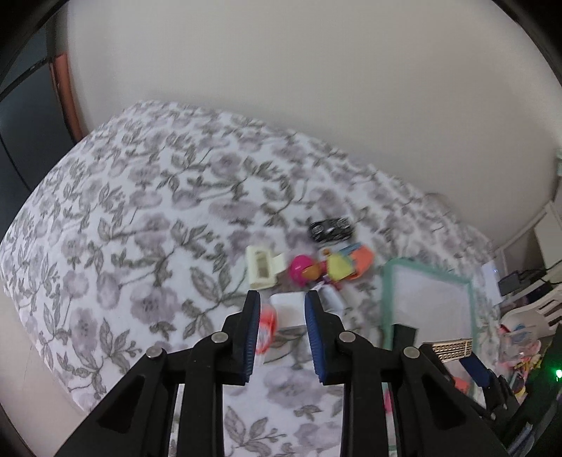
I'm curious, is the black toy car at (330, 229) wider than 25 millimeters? Yes.
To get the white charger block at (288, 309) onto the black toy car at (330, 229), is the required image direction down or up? Up.
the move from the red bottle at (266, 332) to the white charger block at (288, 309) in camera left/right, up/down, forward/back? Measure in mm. Right: 26 millimeters, up: 25 millimeters, forward: 12 millimeters.
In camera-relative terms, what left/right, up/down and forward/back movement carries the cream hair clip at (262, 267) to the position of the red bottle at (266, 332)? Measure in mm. Right: 7 millimeters, down: 72 millimeters, back: 36 millimeters.
